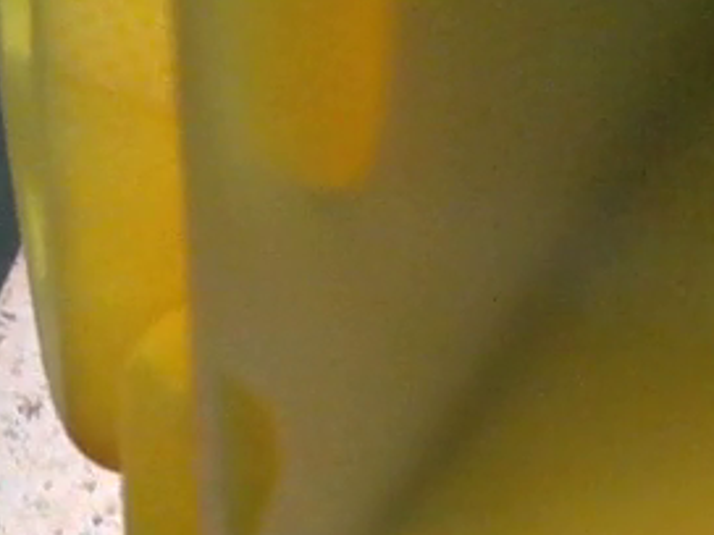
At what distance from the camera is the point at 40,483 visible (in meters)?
0.199

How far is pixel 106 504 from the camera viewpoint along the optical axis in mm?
205

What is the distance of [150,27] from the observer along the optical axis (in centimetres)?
5.2

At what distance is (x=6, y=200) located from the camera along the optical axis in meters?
0.202

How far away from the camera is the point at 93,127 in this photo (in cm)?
5.2

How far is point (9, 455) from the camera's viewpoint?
0.197 m
